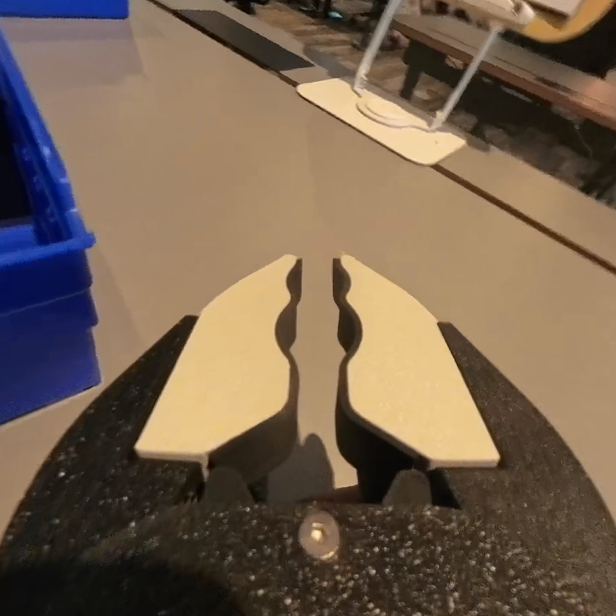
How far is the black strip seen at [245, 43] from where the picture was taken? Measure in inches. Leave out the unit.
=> 22.2
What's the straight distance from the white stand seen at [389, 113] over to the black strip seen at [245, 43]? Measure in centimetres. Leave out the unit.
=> 28.1
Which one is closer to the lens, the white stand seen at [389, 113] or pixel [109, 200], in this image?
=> pixel [109, 200]
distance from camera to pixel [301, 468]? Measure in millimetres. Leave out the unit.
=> 188
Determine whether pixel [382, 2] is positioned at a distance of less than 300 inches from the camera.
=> Yes
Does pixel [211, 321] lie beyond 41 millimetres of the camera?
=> Yes
